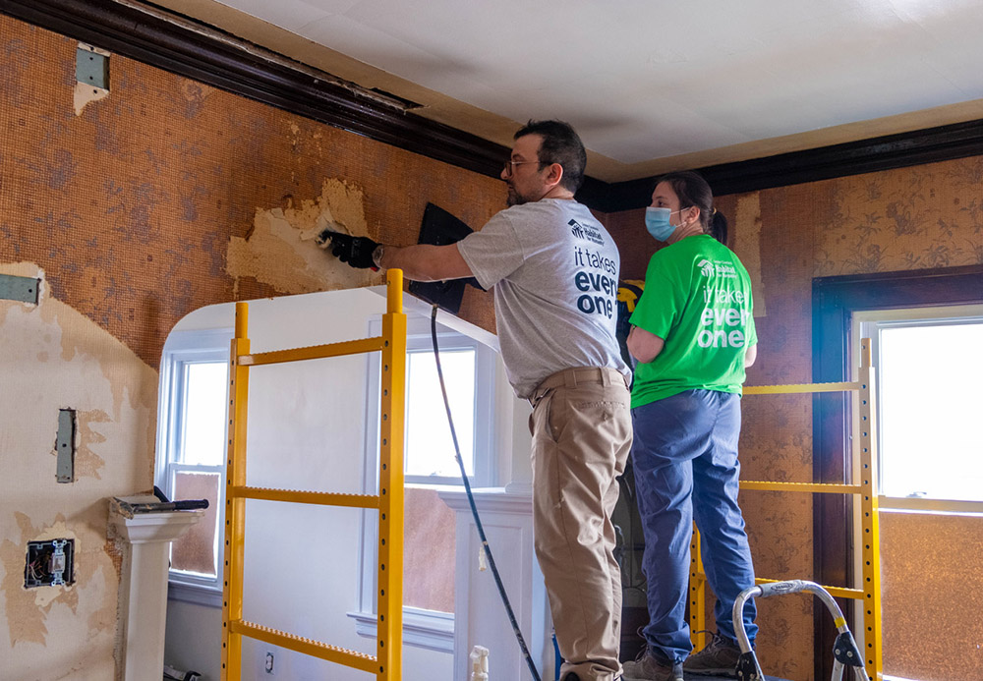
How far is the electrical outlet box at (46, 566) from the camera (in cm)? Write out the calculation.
Edges: (25, 564), (74, 564)
Real size ~ 12.0 cm
Apparent size = 74 - 25 = 49 px
Focal length ~ 860 px
Distance from the camera = focal length * real size / apparent size = 860 * 12.0 / 49 = 210.6 cm
